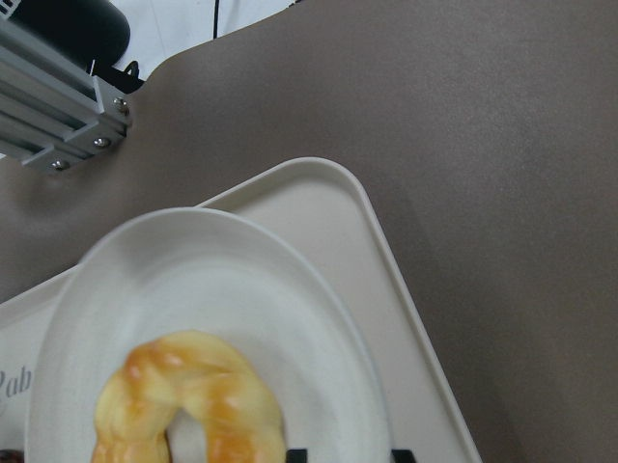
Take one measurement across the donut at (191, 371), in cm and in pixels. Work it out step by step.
Real size ≈ 7.3 cm
Edge pixels: (99, 396), (273, 396)
Apparent size = 273 - 99 = 174 px
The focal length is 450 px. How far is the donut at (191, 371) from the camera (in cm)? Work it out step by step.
Depth = focal length * real size / apparent size = 450 * 7.3 / 174 = 18.9 cm
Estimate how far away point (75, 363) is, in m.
0.219
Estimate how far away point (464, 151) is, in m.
0.214
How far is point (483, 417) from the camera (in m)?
0.191
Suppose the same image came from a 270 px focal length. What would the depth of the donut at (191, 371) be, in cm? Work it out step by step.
Depth = focal length * real size / apparent size = 270 * 7.3 / 174 = 11.3 cm
